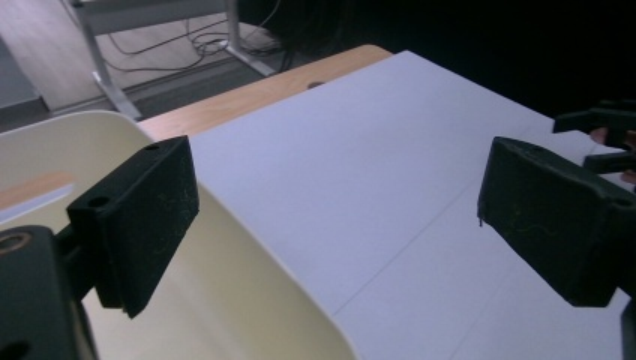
Depth check: is the point at (17, 80) in front of the point at (372, 141) from the camera's point of view? Reply YES or NO.
NO

In three-dimensional space, how far apart are the point at (372, 141) and the point at (41, 95), in m? A rough figure will do. Tell me briefly.
Estimated: 1.6 m.

Depth of the point at (41, 95) from the viewer, in m? A rough figure will do. Tell me briefly.
Looks like 1.4 m.

Say how much deeper the point at (312, 51) sits than the point at (32, 86). In m, please. A rough figure will do. Tell me briefly.
Close to 0.6 m.

I want the one farther from the camera, the point at (71, 104) or the point at (203, 116). Answer in a sentence.
It would be the point at (71, 104).

How far would I have to move to get from the point at (32, 86) to the point at (312, 51) in a straight line, in m? A rough figure will do. Tell me briefly.
~1.4 m

The point at (203, 116) from the point at (71, 104), distance, in m? A rough figure will do. Answer in a sentence.
I'd say 1.5 m.

